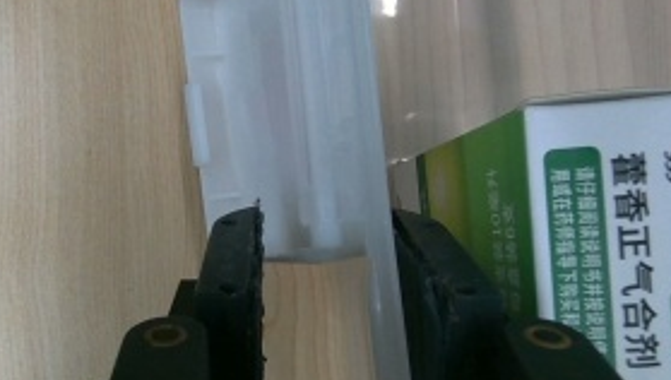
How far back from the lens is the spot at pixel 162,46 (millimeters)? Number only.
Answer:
174
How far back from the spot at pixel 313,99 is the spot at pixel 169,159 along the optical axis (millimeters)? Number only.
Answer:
90
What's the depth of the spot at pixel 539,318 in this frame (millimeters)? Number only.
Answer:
77
